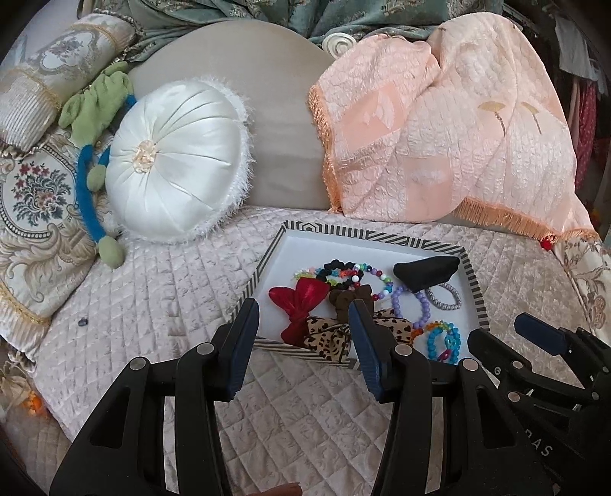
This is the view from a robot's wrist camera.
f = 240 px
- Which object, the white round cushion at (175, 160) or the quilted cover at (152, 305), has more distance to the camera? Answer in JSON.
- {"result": "white round cushion"}
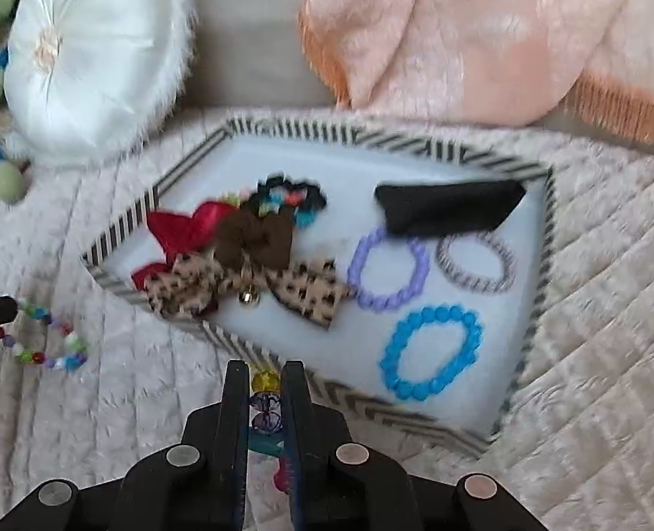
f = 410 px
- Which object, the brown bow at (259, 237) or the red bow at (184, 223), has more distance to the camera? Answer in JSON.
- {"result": "red bow"}
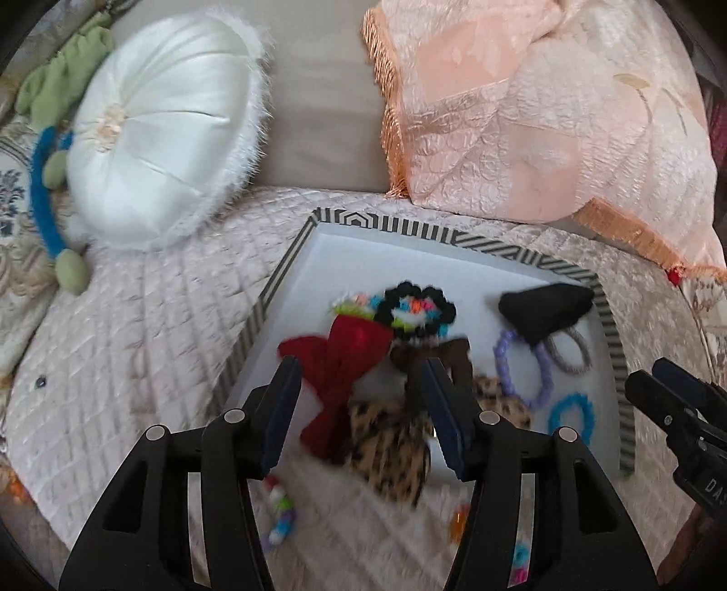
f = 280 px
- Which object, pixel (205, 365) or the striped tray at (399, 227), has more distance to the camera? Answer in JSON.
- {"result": "striped tray at (399, 227)"}
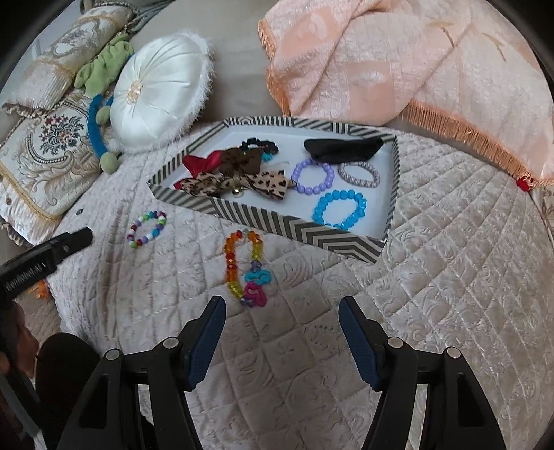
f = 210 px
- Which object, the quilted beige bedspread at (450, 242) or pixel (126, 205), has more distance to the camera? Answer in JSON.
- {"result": "pixel (126, 205)"}
